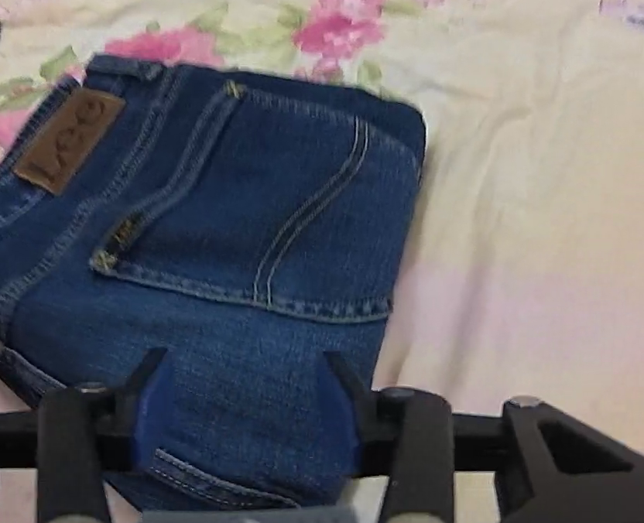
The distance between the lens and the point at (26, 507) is 19.5 cm.
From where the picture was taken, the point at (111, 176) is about 28.9 cm away.
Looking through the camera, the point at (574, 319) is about 26.6 cm away.
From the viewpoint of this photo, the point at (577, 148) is 34.1 cm away.
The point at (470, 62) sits 40.1 cm from the camera.
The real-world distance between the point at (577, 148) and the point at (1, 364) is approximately 35.1 cm.
